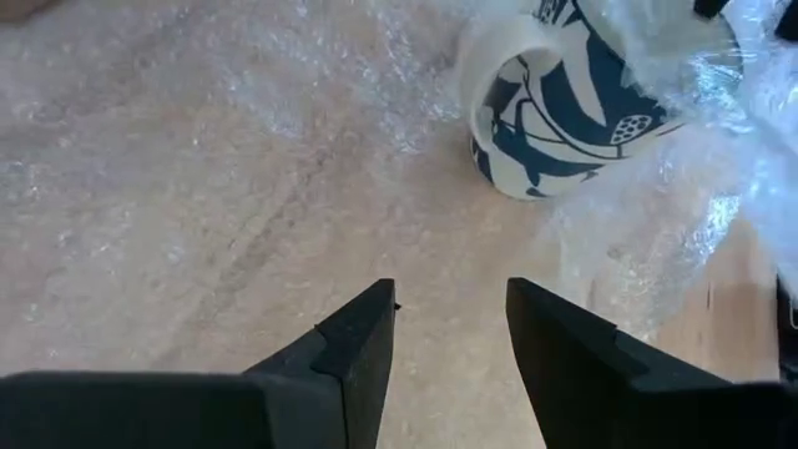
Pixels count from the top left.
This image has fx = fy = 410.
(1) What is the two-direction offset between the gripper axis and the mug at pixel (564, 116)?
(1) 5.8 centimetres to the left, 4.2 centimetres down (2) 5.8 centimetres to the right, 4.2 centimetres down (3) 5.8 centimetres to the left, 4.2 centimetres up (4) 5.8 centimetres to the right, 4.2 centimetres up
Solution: (4)
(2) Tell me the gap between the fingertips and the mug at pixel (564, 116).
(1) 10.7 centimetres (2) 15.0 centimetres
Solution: (1)
